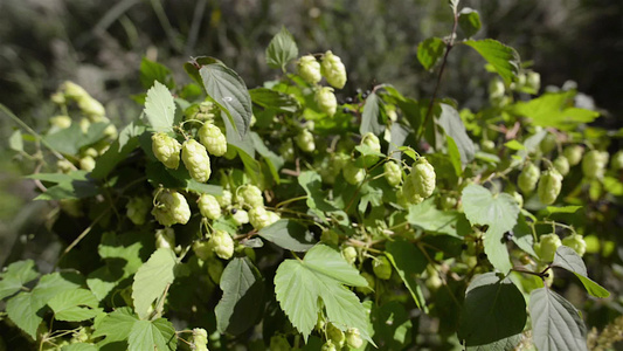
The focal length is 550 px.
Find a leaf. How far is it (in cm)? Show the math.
Location: (323, 287)
Opposite edges: (279, 267), (367, 318)
Size in the image = √((367 − 279)² + (318 − 267)²) = 102 px
Actual size ≈ 7.8 cm
Distance = focal length × actual size ÷ size in the image = 550 × 7.8 ÷ 102 = 42.1 cm
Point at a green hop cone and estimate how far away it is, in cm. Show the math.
Location: (196, 160)
Opposite edges: (187, 140), (205, 181)
Size in the image = √((205 − 187)² + (181 − 140)²) = 45 px
Actual size ≈ 3.2 cm
Distance = focal length × actual size ÷ size in the image = 550 × 3.2 ÷ 45 = 39.1 cm
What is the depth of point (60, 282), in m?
0.489
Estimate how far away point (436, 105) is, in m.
0.552
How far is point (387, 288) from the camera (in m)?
0.544
